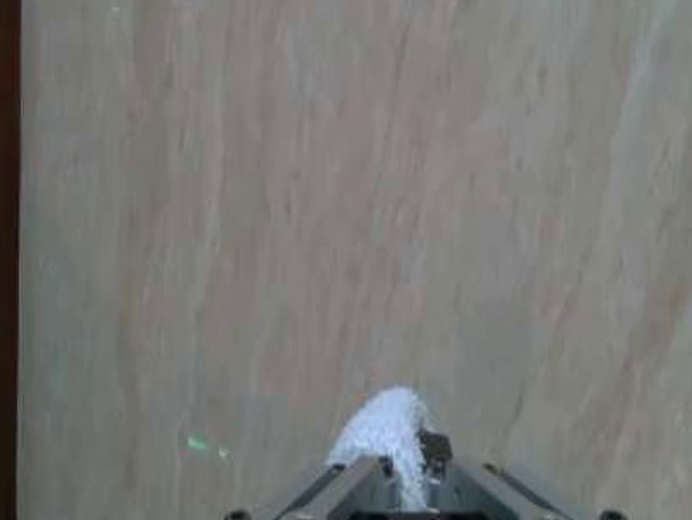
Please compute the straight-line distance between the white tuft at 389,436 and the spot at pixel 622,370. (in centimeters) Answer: 19.5 cm
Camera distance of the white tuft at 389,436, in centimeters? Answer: 18.3 cm
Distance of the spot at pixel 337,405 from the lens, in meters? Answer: 0.362 m
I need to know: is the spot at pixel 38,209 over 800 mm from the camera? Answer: no
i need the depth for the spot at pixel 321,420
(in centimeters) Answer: 36.7 cm
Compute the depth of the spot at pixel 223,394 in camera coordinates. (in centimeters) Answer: 38.2 cm
